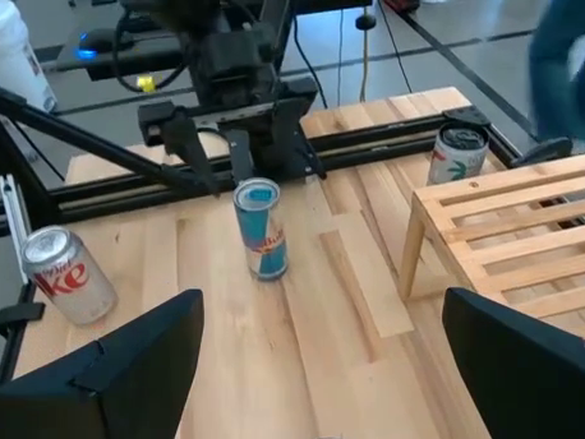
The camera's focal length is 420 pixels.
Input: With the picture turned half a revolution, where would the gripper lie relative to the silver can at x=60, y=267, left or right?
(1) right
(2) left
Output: 2
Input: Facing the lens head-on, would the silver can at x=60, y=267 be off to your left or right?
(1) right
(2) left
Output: 1
